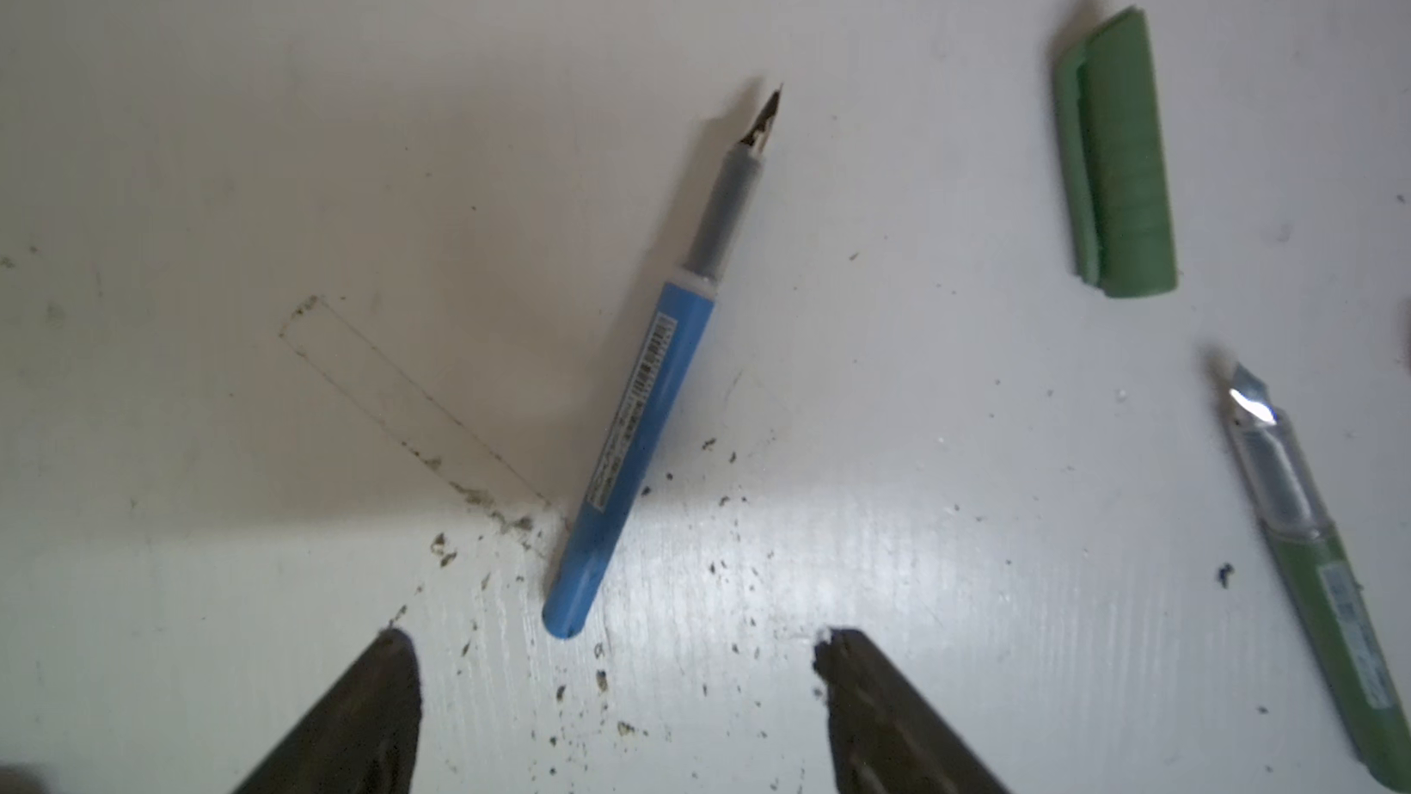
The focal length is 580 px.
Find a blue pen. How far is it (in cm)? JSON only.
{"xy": [687, 295], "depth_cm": 12.9}
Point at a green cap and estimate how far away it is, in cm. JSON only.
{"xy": [1105, 72], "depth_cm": 12.4}
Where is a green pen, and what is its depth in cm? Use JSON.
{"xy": [1300, 532], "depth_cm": 14.1}
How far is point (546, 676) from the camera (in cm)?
14.1
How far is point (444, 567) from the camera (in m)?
0.137
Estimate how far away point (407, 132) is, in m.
0.125
